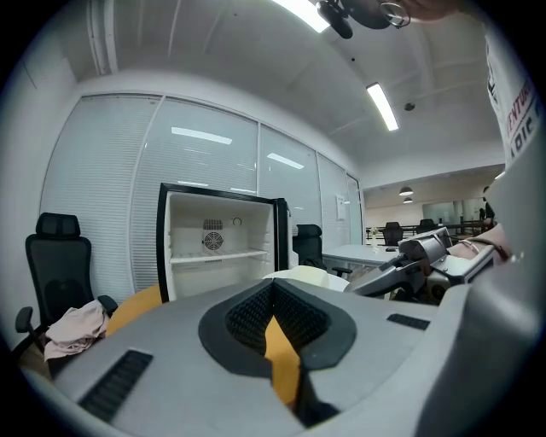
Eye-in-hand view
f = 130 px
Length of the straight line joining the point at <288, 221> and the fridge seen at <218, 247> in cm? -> 32.5
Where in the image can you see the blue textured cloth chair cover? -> Blue textured cloth chair cover not visible
